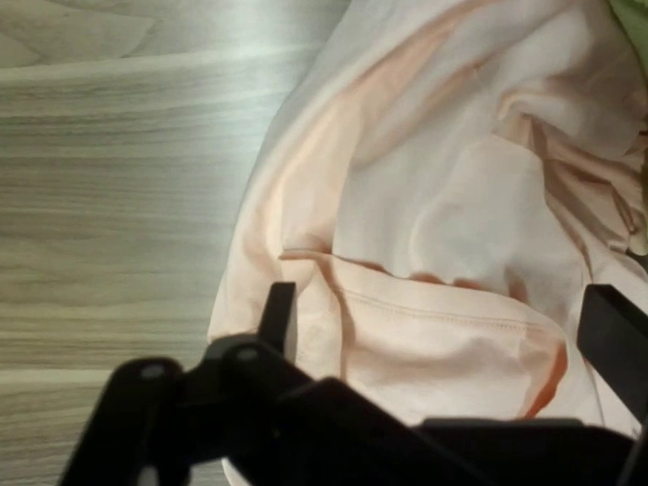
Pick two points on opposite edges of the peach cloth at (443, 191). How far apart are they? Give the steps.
Real size: about 18.2 cm
Endpoints: (249, 183), (642, 200)
Size in the image = sqrt((642 - 249)^2 + (200 - 183)^2) = 393 px
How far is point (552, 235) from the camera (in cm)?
22.7
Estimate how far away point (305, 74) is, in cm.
26.2
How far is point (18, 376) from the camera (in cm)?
31.9
